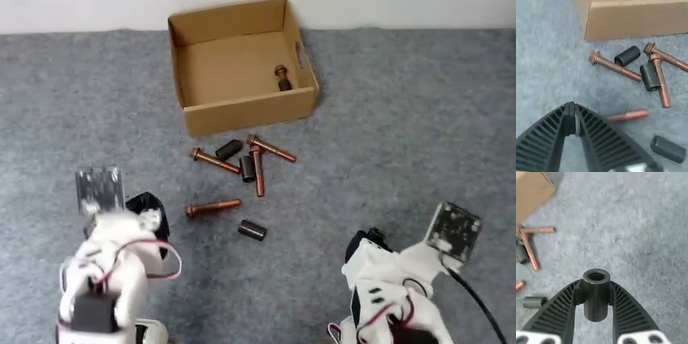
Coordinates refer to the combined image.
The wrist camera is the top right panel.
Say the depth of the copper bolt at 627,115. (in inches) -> Roughly 9.5 inches
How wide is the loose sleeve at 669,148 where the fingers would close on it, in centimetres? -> Roughly 1.8 centimetres
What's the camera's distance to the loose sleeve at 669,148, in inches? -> Roughly 8.8 inches
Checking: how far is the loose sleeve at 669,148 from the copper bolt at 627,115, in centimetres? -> Roughly 5.5 centimetres
